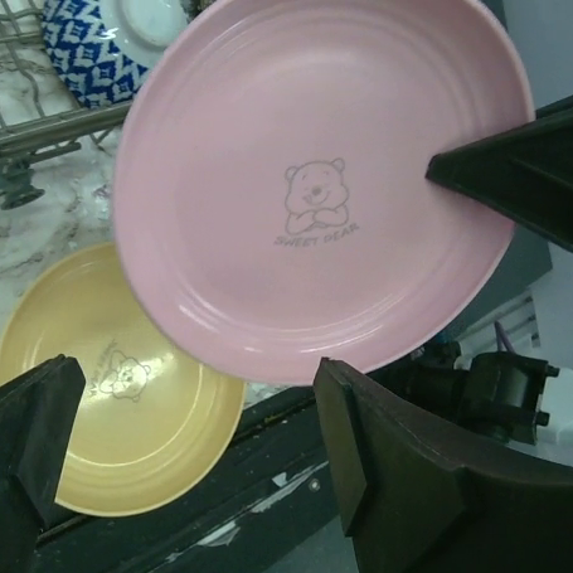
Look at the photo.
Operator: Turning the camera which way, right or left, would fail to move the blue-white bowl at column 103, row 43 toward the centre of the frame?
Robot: right
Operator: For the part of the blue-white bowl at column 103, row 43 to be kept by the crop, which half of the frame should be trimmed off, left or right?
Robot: right
